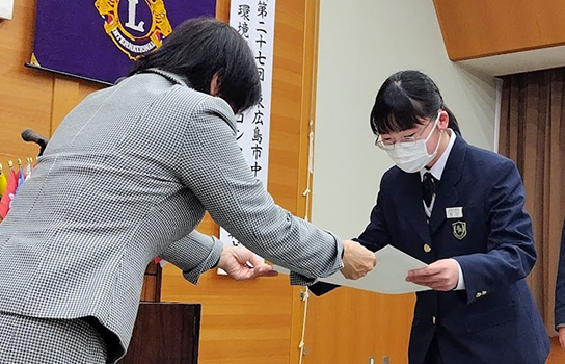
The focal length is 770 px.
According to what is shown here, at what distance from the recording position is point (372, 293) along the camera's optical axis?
5734 millimetres

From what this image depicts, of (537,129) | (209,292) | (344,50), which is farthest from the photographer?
(537,129)

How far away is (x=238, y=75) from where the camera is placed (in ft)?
4.54

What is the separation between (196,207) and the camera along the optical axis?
131cm

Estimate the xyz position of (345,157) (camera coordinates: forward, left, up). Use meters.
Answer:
(5.51, -0.45, 0.17)

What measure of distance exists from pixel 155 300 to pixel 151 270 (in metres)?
0.10

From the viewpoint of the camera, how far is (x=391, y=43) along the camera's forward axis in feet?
19.6

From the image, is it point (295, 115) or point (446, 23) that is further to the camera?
point (446, 23)

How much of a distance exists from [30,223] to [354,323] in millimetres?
4553

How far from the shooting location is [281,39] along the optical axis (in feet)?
16.8

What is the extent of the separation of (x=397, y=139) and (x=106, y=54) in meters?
2.65

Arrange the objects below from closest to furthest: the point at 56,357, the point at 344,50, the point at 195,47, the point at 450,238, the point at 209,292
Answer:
the point at 56,357 → the point at 195,47 → the point at 450,238 → the point at 209,292 → the point at 344,50

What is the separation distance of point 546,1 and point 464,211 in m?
4.74

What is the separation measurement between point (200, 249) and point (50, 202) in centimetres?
57

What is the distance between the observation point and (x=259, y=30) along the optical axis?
4.88m

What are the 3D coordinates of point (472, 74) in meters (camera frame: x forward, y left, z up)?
(6.75, -1.65, 0.94)

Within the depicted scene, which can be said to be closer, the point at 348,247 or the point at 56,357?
the point at 56,357

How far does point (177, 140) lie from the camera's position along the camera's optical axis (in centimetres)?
122

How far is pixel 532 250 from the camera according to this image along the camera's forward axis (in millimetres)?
1658

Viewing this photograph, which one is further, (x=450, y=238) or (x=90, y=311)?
(x=450, y=238)

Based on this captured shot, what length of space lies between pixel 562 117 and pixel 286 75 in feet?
8.63

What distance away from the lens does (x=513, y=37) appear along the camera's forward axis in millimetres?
6139

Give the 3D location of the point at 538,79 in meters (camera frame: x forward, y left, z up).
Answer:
(6.69, -2.22, 0.89)
